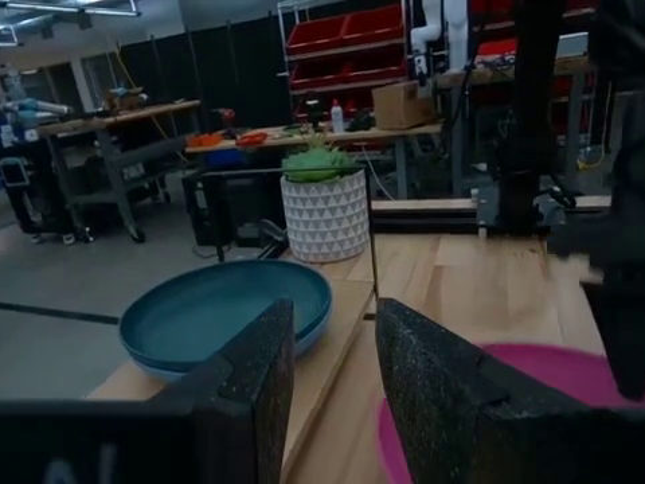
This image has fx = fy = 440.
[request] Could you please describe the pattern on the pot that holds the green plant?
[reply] It has rows of small grey triangles on a white surface.
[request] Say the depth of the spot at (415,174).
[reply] About 320cm.
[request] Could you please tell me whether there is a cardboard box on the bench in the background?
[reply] Yes, a brown cardboard box is sitting on the bench in the background.
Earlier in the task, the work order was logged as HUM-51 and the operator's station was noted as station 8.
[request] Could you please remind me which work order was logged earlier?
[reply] HUM-51
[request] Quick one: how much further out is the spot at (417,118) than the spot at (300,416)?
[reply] About 247cm.
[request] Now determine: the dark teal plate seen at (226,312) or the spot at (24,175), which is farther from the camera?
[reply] The spot at (24,175).
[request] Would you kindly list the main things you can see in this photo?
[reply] Gripper fingers, two plates, potted plant, workbenches, red bins, cardboard box
